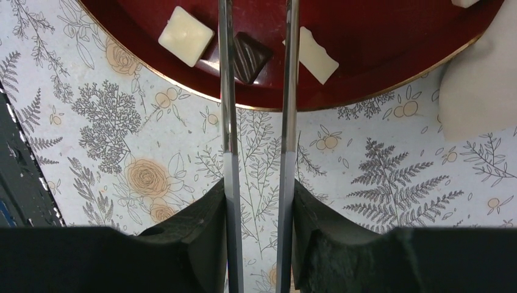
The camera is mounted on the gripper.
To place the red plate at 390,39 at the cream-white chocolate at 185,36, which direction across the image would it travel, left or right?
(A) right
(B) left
(B) left
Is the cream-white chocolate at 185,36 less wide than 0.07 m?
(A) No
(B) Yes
(B) Yes
